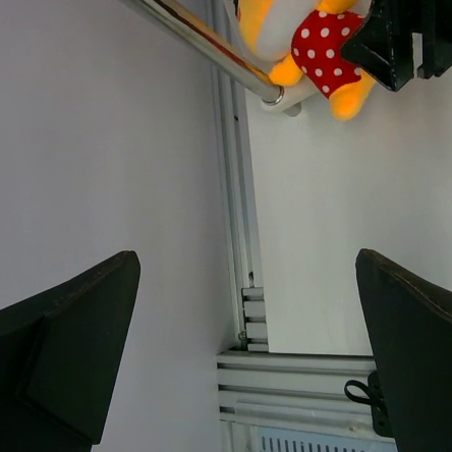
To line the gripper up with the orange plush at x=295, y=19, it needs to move 1.9 in right.
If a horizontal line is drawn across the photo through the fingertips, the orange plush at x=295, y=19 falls above it.
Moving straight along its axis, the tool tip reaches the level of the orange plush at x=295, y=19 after 12.7 in.
